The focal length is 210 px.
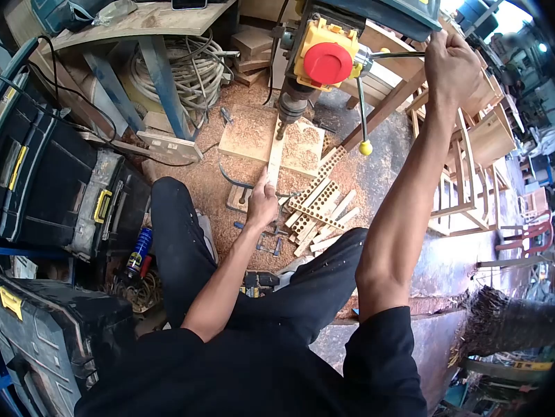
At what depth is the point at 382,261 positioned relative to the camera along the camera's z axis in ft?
0.831

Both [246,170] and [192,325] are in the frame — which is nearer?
[192,325]

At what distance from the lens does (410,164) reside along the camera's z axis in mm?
216

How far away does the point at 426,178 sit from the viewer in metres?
0.197

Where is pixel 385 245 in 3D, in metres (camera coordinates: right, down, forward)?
(0.140, 0.048, 0.247)

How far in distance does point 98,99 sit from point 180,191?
0.714m

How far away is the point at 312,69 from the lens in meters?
0.148

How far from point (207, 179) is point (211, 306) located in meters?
0.682

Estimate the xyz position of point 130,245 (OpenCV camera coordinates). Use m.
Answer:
(-0.572, 0.151, 0.686)

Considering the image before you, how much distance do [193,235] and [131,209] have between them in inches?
16.15

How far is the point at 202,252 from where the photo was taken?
0.480 metres

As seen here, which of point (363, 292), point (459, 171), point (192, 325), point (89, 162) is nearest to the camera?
point (363, 292)

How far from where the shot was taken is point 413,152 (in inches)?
8.35

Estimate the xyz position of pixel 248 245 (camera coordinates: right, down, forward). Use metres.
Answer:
(-0.055, 0.069, 0.395)

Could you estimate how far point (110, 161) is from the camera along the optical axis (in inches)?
18.68

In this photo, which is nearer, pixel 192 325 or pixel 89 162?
pixel 192 325

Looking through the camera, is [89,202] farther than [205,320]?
Yes

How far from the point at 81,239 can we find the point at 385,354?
726 millimetres

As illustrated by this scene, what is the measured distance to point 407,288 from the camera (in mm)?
232

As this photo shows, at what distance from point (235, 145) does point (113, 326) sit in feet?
1.615

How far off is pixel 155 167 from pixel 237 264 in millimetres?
753

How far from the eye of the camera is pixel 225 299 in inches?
13.75

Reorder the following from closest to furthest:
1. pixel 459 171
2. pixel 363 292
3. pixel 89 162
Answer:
1. pixel 363 292
2. pixel 89 162
3. pixel 459 171
